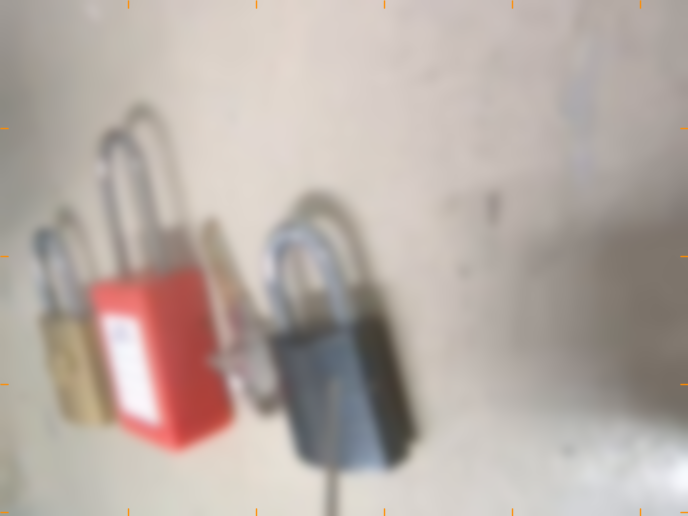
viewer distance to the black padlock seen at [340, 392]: 5.5 in
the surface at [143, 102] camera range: 7.8 in
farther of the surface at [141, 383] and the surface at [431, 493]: the surface at [141, 383]
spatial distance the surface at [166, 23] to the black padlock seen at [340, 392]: 4.1 in
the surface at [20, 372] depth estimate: 15.0 in
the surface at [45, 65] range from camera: 9.8 in
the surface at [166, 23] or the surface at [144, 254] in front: the surface at [166, 23]
